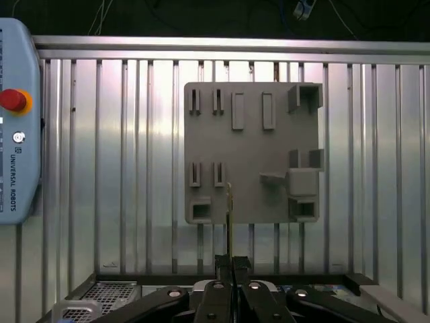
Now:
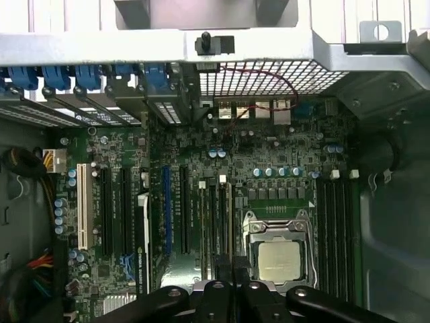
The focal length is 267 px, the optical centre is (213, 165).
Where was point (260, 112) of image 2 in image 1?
hidden
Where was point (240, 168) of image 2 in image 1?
out of view
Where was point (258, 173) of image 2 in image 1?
out of view
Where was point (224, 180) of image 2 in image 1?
out of view
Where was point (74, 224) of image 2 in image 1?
out of view
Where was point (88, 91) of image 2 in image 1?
out of view
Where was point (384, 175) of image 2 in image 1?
out of view
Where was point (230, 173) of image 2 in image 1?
out of view
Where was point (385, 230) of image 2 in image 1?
out of view
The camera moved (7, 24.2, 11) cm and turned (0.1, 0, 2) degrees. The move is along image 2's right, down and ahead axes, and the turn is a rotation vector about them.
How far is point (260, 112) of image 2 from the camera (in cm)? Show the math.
Same point in image 1: hidden, so can't triangulate
Depth by eye ≈ 25.6 cm
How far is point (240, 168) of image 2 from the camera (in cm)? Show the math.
Same point in image 1: out of view, so can't triangulate
Depth by eye ≈ 28.1 cm
